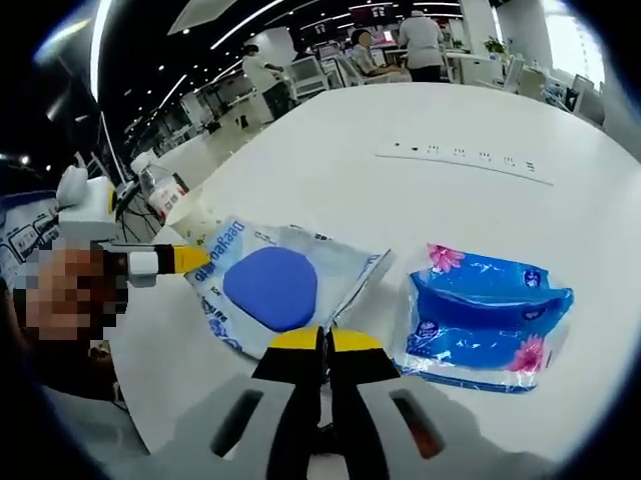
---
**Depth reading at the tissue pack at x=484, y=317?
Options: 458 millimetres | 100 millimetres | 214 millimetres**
100 millimetres

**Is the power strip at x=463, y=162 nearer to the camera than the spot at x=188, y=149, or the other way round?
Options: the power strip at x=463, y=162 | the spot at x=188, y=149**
the power strip at x=463, y=162

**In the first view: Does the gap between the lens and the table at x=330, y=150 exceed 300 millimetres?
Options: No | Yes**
Yes

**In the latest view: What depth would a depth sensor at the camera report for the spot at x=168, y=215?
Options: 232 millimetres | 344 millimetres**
232 millimetres

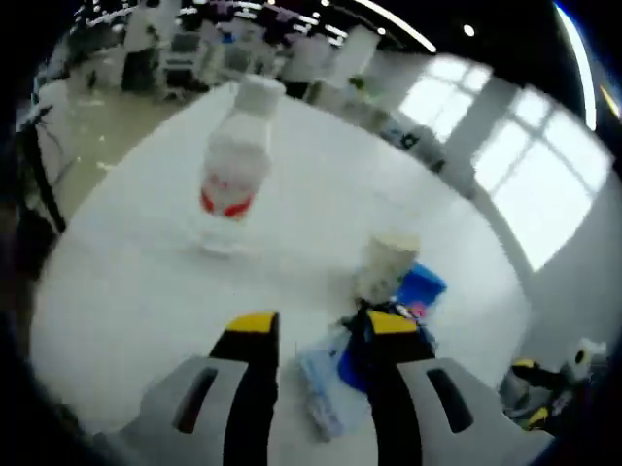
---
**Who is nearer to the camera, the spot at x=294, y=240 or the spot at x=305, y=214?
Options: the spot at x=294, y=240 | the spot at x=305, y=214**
the spot at x=294, y=240

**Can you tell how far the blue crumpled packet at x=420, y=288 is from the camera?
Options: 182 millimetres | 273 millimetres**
273 millimetres

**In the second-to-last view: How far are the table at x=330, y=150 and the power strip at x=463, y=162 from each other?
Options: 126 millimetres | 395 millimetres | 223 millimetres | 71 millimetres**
223 millimetres

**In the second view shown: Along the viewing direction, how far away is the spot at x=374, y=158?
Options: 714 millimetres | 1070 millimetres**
714 millimetres

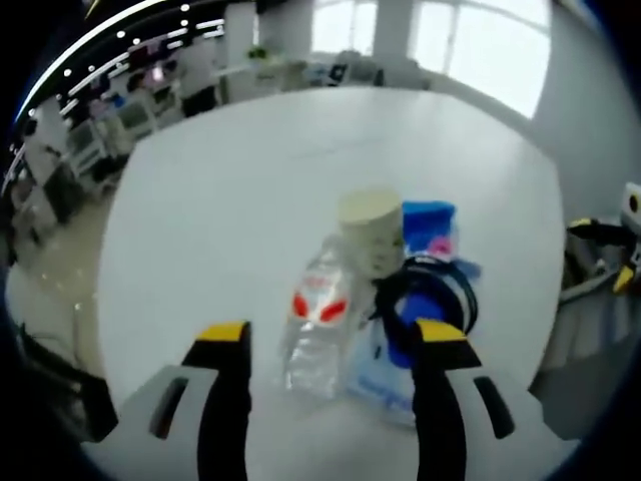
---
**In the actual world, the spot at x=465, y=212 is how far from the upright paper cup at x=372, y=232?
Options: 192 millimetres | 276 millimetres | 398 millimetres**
276 millimetres

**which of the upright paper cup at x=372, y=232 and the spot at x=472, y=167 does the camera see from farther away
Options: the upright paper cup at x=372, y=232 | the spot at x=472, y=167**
the spot at x=472, y=167

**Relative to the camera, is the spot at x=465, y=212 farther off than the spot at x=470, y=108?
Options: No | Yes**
No

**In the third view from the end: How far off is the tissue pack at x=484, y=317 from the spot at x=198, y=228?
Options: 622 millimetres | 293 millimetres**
293 millimetres

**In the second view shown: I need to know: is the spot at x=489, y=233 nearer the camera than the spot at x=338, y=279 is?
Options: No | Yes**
No

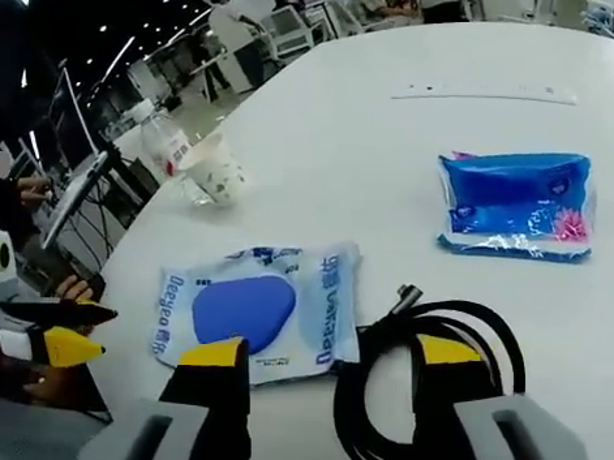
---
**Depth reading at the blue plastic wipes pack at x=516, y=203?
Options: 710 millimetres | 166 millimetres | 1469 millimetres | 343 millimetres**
166 millimetres

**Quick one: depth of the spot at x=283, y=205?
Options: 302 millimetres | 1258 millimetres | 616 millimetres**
302 millimetres

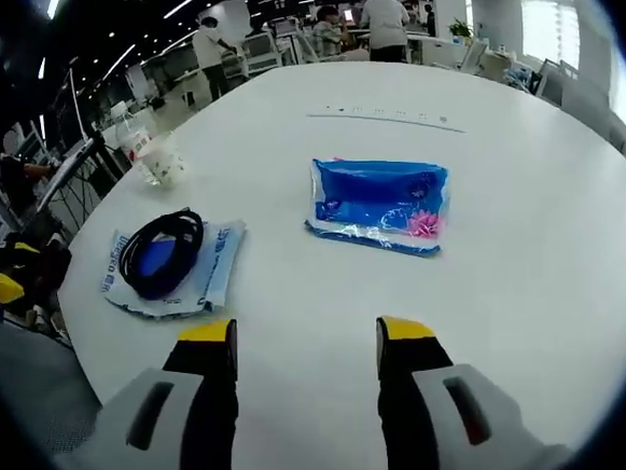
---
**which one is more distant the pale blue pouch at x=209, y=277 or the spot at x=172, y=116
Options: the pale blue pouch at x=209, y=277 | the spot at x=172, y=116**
the spot at x=172, y=116

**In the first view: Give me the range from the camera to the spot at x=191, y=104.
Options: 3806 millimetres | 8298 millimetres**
3806 millimetres

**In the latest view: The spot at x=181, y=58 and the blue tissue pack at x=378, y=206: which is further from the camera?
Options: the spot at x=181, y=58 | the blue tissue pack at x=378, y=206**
the spot at x=181, y=58

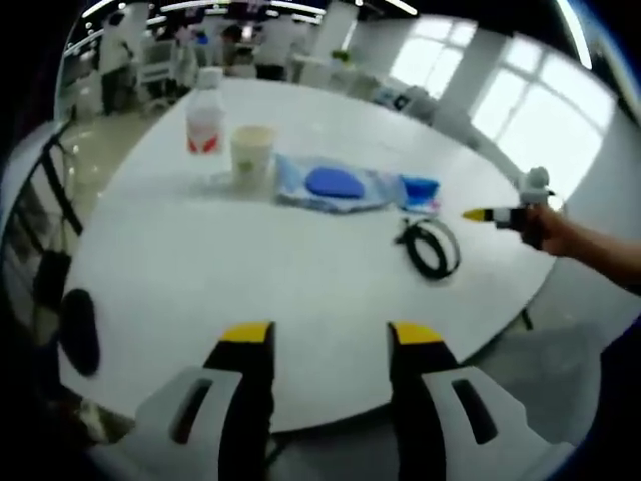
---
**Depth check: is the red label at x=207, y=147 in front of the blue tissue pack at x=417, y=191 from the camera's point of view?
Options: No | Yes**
Yes

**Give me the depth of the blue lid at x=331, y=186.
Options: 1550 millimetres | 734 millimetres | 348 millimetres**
348 millimetres

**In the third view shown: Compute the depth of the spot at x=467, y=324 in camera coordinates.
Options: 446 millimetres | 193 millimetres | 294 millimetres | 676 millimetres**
193 millimetres

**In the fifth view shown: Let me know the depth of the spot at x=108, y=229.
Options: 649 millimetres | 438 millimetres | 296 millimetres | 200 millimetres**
296 millimetres

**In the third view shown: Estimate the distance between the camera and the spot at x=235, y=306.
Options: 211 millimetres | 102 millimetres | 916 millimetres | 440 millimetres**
211 millimetres

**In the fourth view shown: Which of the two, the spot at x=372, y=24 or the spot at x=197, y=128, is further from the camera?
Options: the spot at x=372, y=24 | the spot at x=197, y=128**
the spot at x=197, y=128

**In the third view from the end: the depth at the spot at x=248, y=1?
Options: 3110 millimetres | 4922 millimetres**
3110 millimetres

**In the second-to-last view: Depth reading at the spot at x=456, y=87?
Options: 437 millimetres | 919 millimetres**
437 millimetres

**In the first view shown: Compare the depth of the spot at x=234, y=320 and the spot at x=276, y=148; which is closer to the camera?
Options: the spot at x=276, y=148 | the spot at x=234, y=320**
the spot at x=234, y=320

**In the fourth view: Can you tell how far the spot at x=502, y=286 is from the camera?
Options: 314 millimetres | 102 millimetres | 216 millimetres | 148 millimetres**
148 millimetres

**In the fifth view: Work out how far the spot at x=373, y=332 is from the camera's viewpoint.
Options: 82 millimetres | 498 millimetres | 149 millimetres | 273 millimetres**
149 millimetres

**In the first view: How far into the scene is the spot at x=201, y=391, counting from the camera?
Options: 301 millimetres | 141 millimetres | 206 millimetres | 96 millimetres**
141 millimetres

